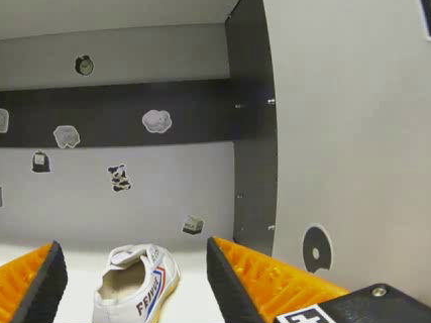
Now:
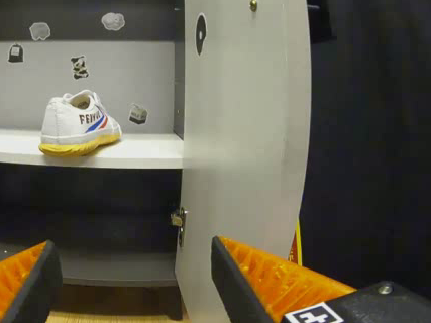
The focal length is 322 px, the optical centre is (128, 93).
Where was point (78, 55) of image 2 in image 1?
[116, 164]
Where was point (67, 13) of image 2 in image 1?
[98, 112]
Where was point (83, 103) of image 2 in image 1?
[135, 267]
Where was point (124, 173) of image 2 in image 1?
hidden
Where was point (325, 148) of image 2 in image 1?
hidden
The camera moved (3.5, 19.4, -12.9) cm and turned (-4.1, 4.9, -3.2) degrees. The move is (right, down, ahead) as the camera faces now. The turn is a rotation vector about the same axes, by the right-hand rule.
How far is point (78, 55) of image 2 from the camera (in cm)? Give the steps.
Same point in image 1: (116, 164)
Lens distortion: too large to triangulate
Estimated depth ~ 69.9 cm
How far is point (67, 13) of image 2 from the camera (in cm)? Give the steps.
Same point in image 1: (98, 112)
Lens distortion: too large to triangulate
Estimated depth ~ 69.7 cm
